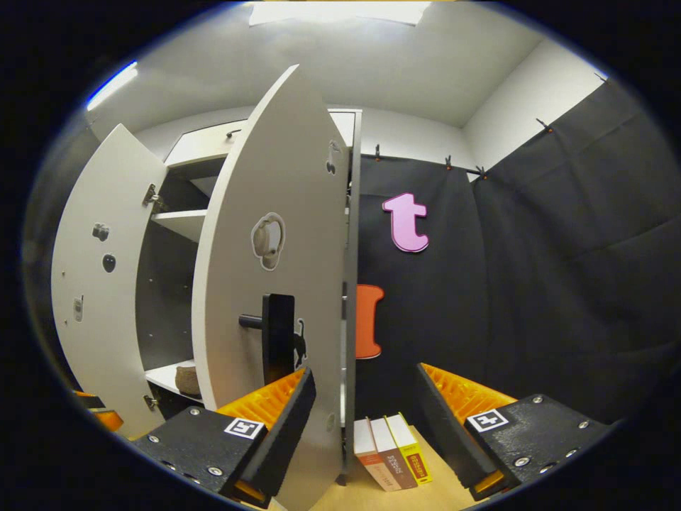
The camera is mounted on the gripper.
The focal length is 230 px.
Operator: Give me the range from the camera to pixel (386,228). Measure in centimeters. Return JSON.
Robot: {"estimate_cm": 83.5}
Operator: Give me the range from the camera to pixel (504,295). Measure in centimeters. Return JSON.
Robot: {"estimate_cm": 64.9}
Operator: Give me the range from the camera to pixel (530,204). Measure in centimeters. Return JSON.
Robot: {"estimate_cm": 56.8}
